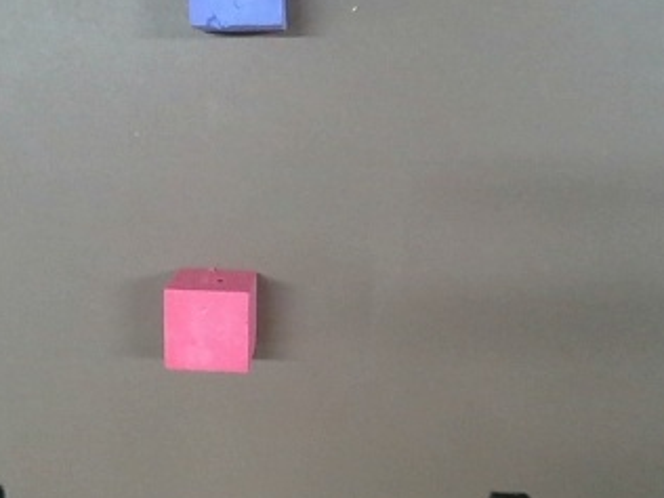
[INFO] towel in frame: no
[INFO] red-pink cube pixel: x=211, y=322
